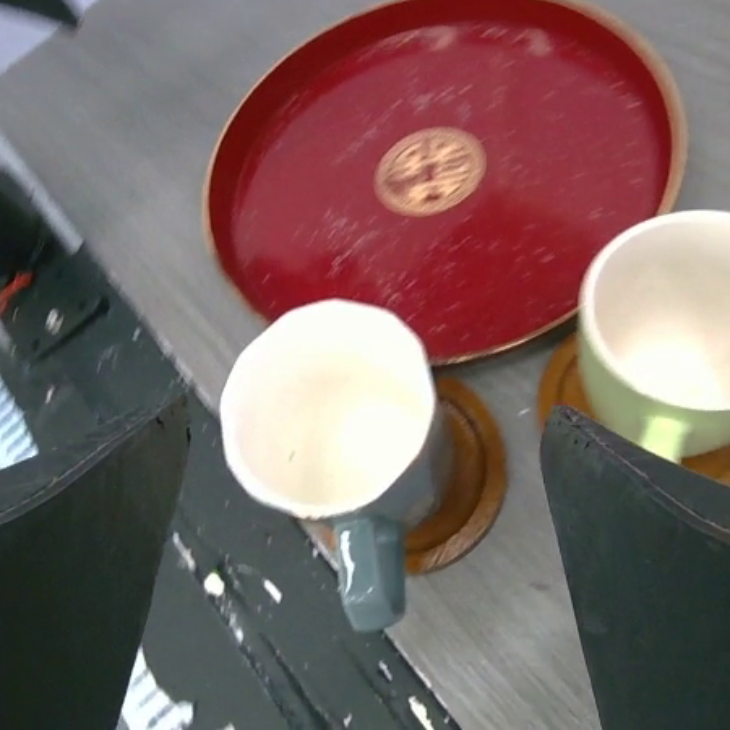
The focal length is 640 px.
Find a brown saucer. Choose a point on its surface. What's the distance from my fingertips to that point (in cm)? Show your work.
Where the fingertips would meet: pixel (360, 416), depth ≈ 14.9 cm
Brown saucer: pixel (472, 502), depth ≈ 31.3 cm
Forward = object depth − fingertip depth = 31.3 − 14.9 = 16.4 cm
Right of the fingertips ≈ 5.2 cm
Down from the fingertips ≈ 6.2 cm
Total distance = √(forward² + right² + down²) = √(16.4² + 5.2² + 6.2²) = 18.3 cm
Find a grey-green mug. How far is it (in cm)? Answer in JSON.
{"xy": [334, 429], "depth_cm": 27.0}
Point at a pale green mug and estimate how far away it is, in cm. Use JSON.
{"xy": [706, 312], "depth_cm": 28.2}
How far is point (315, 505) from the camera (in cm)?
24.0
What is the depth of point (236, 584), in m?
0.33
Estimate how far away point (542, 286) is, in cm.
35.9
